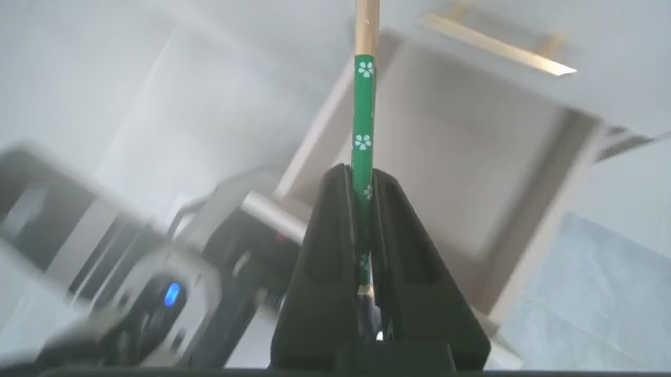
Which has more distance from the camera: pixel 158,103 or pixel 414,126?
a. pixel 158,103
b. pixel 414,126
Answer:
a
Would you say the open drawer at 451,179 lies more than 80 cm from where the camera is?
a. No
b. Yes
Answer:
a
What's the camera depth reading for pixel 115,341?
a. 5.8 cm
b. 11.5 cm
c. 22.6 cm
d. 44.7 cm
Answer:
d
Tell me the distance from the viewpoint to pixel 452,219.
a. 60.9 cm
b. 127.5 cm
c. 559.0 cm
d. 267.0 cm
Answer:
a
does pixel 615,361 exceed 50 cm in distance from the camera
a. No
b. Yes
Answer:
b
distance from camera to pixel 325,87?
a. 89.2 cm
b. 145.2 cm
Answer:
a
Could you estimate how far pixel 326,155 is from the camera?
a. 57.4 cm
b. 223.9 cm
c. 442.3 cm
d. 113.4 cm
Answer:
a
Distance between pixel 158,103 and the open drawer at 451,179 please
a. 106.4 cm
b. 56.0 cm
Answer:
a
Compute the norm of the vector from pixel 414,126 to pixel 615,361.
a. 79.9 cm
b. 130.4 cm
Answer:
a
